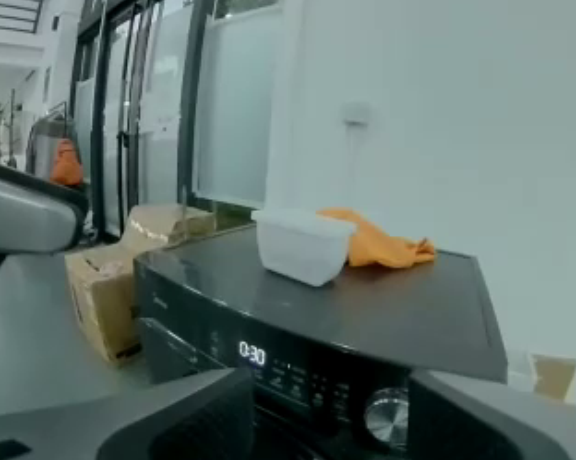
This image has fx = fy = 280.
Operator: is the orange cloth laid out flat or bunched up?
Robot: bunched up
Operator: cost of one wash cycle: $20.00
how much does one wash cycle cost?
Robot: $20.00
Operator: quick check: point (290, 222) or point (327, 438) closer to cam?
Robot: point (327, 438)
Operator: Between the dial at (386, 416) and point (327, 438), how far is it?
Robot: 0.105 m
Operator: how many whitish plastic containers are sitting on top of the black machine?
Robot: there's one.
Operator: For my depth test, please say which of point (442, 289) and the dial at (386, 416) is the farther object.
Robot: point (442, 289)
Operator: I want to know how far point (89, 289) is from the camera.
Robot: 1.125 m
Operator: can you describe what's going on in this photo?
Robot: a black appliance with a control panel stands against a pale wall, with a whitish plastic container and an orange cloth on top. there's cardboard on the floor to the left, near some tall glass doors with dark frames. dark gripper parts show along the bottom edge.
